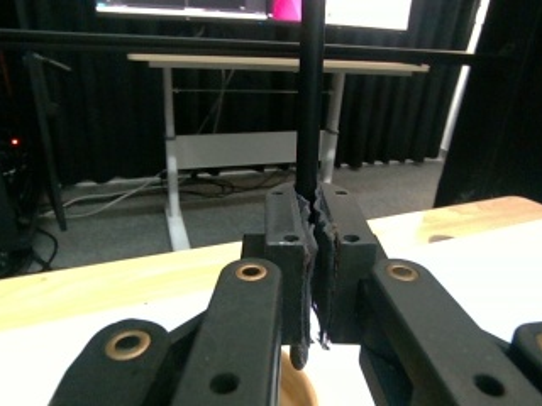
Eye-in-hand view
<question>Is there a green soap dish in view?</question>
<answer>Nope.</answer>
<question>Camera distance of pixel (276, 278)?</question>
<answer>0.2 feet.</answer>
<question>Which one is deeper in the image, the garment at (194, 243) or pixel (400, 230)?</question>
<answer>Not in the image.</answer>
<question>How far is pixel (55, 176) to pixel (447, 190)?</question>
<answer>4.8 feet.</answer>
